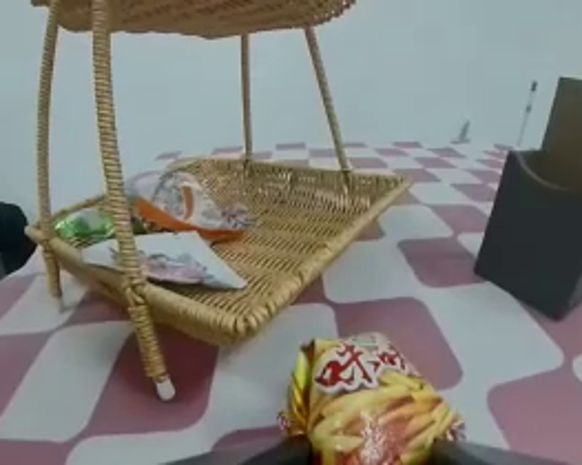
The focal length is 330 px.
**Depth to the point at (445, 111), please.
(A) 22.7 inches
(B) 33.7 inches
(C) 49.9 inches
(D) 15.3 inches**
(C) 49.9 inches

**Depth to the point at (116, 375), please.
(A) 7.1 inches
(B) 4.2 inches**
(A) 7.1 inches

**Depth to the point at (452, 344), please.
(A) 4.2 inches
(B) 6.8 inches**
(B) 6.8 inches

